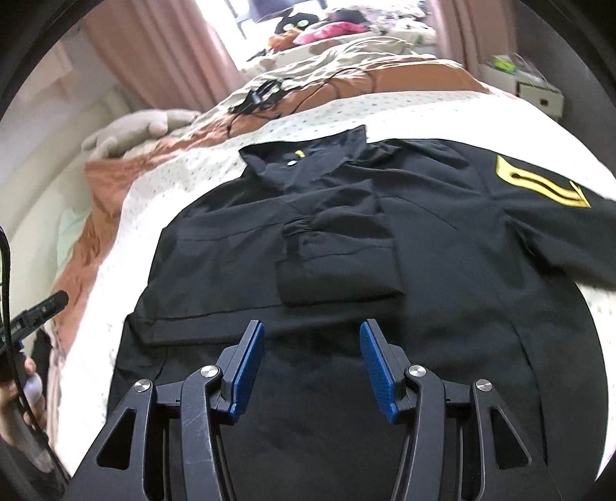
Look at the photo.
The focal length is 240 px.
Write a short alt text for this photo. A robot gripper is held over dark clothing spread out on a bed.
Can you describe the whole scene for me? A dark garment with yellow marks on one sleeve lies on a white patterned sheet, with a two-fingered gripper in front of it. Behind it are a rumpled orange-brown cover, some dark cables and a plush toy. A bright window with pink curtains is at the back, and part of a hand and another device show at the left edge.
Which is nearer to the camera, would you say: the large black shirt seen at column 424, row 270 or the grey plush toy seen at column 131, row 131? the large black shirt
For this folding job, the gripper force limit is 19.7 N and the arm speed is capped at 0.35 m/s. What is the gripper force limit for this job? The gripper force limit is 19.7 N.
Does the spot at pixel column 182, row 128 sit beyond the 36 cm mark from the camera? yes
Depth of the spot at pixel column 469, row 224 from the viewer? about 20.4 cm
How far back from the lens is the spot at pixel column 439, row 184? about 25.2 cm
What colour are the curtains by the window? Dusty pink
